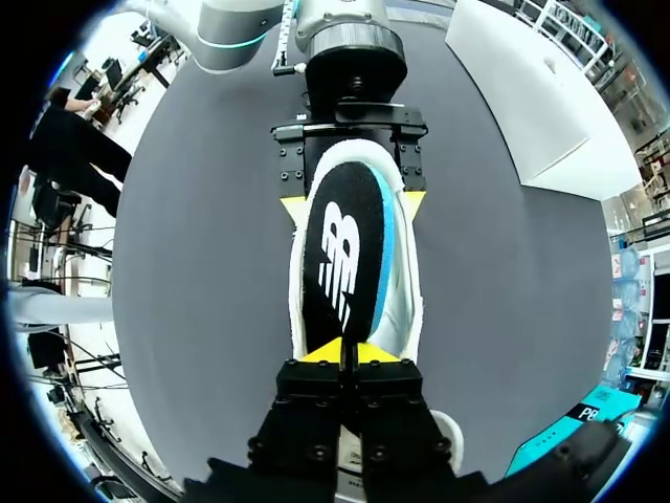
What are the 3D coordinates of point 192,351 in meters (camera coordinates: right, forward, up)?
(-0.196, 0.202, -0.116)

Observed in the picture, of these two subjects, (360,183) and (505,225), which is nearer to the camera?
(360,183)

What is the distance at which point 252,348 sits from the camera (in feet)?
0.664

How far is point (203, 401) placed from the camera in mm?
192

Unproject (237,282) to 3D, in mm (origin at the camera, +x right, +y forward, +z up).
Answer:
(-121, 211, -26)

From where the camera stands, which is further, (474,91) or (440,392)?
(474,91)

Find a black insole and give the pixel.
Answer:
(341, 252)

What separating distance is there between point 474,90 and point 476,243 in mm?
270

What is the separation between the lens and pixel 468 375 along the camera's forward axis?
19.4 cm

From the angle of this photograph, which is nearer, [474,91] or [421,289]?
[421,289]

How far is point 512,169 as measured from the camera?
22.1 centimetres

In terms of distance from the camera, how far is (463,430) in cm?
18.3

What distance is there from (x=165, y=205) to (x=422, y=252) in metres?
0.345

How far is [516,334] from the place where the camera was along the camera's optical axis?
7.74 inches

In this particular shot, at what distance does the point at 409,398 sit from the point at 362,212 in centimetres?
8.5

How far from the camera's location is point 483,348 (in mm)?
197

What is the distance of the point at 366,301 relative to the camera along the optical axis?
10.7 cm

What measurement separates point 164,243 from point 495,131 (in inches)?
19.36
